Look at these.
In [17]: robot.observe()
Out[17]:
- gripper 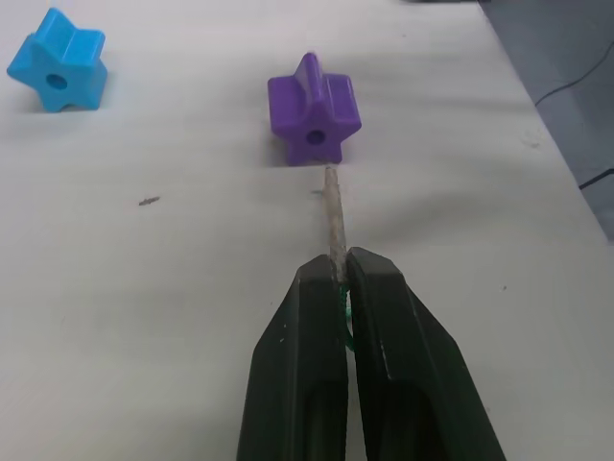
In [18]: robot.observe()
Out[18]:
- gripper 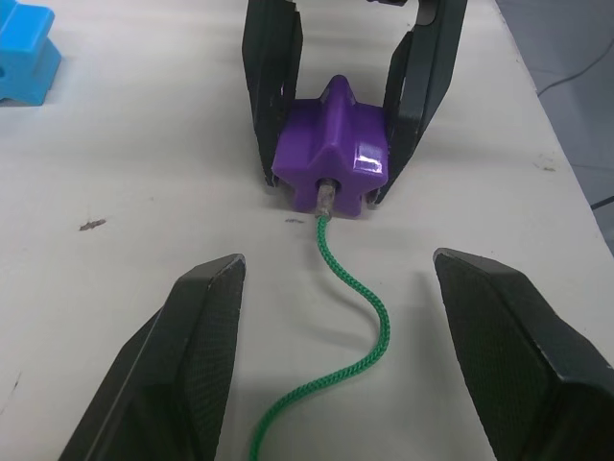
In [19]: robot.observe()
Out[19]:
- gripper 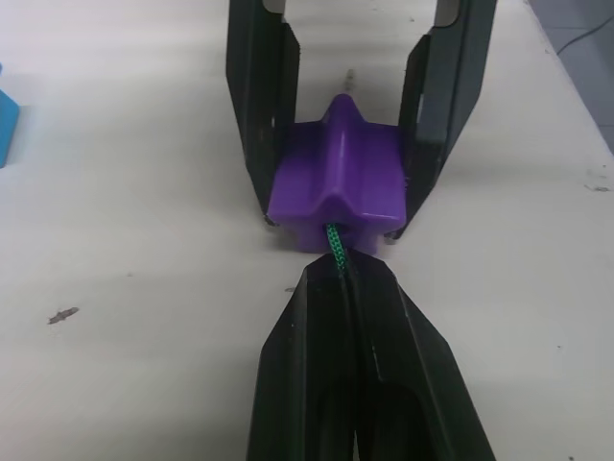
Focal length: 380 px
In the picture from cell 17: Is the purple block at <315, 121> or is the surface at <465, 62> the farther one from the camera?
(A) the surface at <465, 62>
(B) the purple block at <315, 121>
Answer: (A)
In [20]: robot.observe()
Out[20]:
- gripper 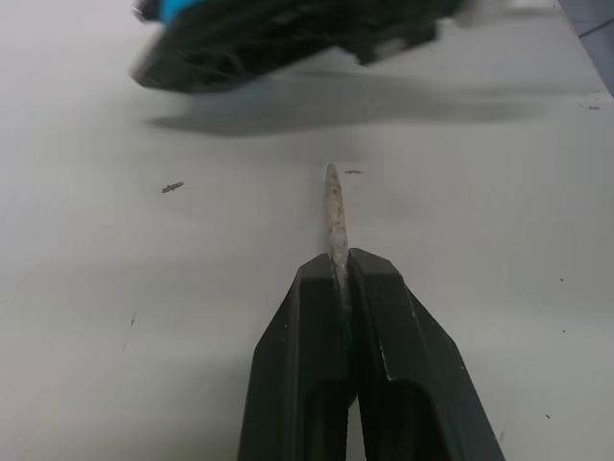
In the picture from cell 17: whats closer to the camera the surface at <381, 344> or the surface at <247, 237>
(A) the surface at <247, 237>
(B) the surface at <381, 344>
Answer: (B)
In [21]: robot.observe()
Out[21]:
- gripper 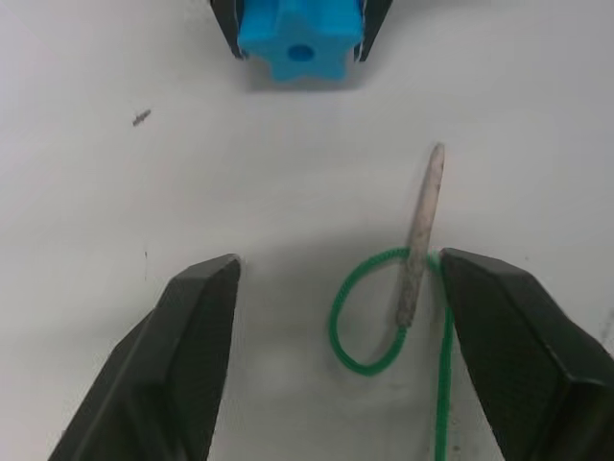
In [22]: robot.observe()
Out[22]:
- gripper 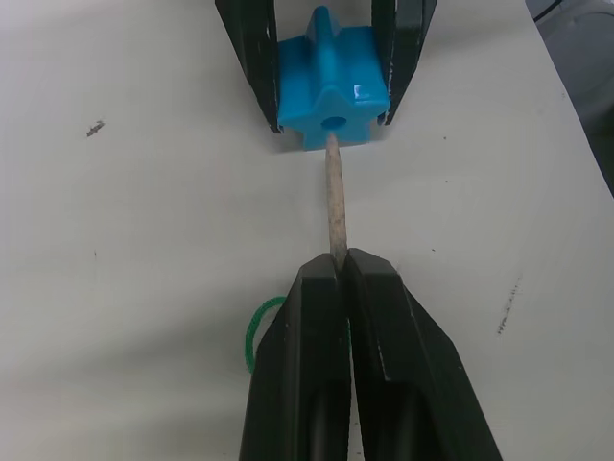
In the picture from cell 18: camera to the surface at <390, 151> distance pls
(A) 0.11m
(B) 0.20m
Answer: (A)
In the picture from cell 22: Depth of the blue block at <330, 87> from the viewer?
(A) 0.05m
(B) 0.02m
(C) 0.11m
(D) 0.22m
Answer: (C)
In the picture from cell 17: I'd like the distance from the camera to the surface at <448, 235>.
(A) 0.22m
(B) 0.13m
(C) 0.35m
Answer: (B)
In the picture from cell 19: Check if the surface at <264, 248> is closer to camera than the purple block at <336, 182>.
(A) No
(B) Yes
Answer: (A)
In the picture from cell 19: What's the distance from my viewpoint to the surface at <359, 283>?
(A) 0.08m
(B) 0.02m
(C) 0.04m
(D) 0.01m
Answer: (A)
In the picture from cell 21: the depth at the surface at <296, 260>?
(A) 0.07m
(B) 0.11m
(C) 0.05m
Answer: (B)
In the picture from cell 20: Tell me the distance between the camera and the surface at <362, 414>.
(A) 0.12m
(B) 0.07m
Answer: (B)
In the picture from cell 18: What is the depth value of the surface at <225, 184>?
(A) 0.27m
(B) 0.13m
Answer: (B)
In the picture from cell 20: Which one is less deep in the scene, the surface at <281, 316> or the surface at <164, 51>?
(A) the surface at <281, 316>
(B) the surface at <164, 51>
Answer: (A)
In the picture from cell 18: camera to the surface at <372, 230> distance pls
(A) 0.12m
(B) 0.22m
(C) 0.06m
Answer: (A)
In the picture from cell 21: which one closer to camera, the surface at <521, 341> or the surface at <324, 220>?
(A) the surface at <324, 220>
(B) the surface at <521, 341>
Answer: (B)
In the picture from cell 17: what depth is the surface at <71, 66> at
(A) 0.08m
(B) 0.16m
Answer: (B)
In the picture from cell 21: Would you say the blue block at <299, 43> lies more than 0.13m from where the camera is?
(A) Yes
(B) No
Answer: (B)
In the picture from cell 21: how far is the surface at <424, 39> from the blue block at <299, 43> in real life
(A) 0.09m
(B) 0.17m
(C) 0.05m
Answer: (C)
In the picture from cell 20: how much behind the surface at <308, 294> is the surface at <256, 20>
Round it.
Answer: 0.03m
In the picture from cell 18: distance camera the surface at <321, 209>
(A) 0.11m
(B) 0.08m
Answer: (A)
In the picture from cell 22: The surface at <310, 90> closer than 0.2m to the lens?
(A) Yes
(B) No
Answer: (A)
